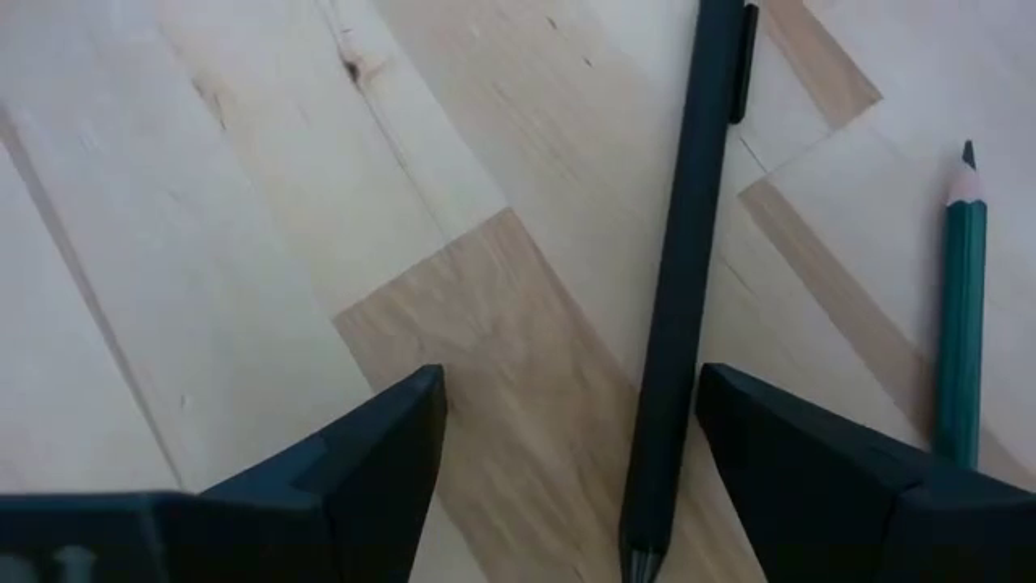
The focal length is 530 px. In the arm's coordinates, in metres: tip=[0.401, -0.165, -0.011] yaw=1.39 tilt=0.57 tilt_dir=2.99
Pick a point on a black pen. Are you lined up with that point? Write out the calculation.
Black pen: pixel (680, 292)
Going straight down, the gripper lands at: (572, 388)
Offset right in the picture ≈ 0.020 m
Offset up in the picture ≈ 0.017 m
Picture right, in the arm's axes = (cos(yaw), sin(yaw)) = (cos(1.39), sin(1.39)) = (0.180, 0.984)
Picture up, in the arm's axes = (-sin(yaw), cos(yaw)) = (-0.984, 0.180)
Move = offset right × picture right + offset up × picture up = 0.020 × (0.180, 0.984) + 0.017 × (-0.984, 0.180) = (-0.013, 0.023) m
New position = tip + move = (0.401, -0.165) + (-0.013, 0.023) = (0.388, -0.142) m
Length of the move = √((-0.013)² + 0.023²) = 0.026 m
Lined up (within 0.02 m)? 0.026 ≥ 0.02, so no
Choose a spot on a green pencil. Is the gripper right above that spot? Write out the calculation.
Green pencil: pixel (963, 308)
Going straight down, the gripper lands at: (572, 388)
Offset right in the picture ≈ 0.075 m
Offset up in the picture ≈ 0.014 m
Picture right, in the arm's axes = (cos(yaw), sin(yaw)) = (cos(1.39), sin(1.39)) = (0.180, 0.984)
Picture up, in the arm's axes = (-sin(yaw), cos(yaw)) = (-0.984, 0.180)
Move = offset right × picture right + offset up × picture up = 0.075 × (0.180, 0.984) + 0.014 × (-0.984, 0.180) = (0.000, 0.076) m
New position = tip + move = (0.401, -0.165) + (0.000, 0.076) = (0.401, -0.089) m
Length of the move = √(0.000² + 0.076²) = 0.076 m
Lined up (within 0.02 m)? 0.076 ≥ 0.02, so no
